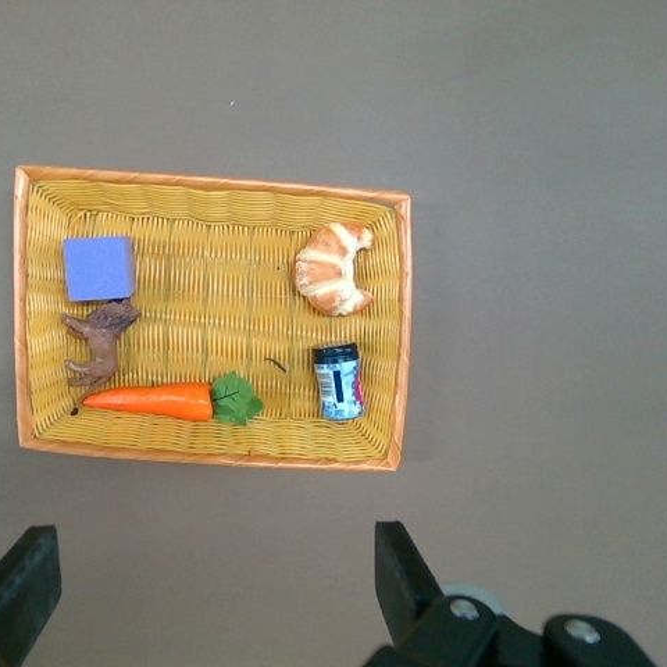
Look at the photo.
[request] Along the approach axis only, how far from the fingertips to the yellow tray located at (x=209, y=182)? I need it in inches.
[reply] 14.4
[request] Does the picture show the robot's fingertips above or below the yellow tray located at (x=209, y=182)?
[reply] below
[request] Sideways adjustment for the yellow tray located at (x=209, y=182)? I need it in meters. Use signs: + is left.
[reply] 0.029
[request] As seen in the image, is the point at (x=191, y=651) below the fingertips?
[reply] yes
